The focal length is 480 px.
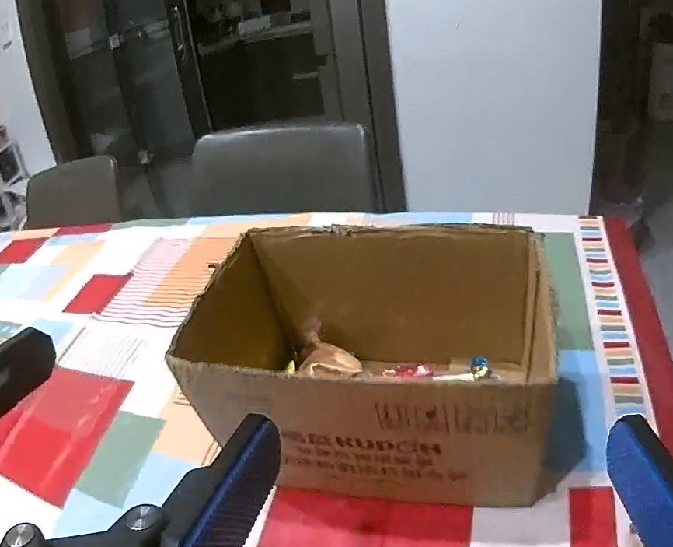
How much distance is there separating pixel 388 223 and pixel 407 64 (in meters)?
0.82

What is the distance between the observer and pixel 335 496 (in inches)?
13.63

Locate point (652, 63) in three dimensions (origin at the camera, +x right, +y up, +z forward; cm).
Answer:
(208.2, 149.6, 253.8)

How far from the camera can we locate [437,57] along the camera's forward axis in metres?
1.24

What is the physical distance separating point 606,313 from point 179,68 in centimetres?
162.9

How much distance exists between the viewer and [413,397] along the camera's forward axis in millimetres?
237

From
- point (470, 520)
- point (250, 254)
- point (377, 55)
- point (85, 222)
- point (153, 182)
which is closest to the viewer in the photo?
point (470, 520)

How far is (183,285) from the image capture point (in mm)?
644

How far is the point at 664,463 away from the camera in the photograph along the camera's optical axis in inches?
3.10

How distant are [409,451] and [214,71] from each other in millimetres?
3495

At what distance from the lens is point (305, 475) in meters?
0.33

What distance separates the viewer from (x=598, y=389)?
1.194 feet

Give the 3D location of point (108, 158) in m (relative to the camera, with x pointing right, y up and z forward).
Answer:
(-0.489, 0.235, 0.908)

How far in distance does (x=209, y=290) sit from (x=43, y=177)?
935 mm

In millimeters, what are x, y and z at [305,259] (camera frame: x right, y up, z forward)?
(-26, 11, 391)

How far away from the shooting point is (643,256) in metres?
1.59

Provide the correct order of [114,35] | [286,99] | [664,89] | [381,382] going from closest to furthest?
[381,382], [114,35], [664,89], [286,99]

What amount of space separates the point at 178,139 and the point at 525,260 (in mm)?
1745

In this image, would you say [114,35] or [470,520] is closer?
[470,520]

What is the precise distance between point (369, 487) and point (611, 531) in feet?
0.59

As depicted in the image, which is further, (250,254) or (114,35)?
(114,35)

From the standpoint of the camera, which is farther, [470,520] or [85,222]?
[85,222]

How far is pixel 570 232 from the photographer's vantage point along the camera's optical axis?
569 millimetres
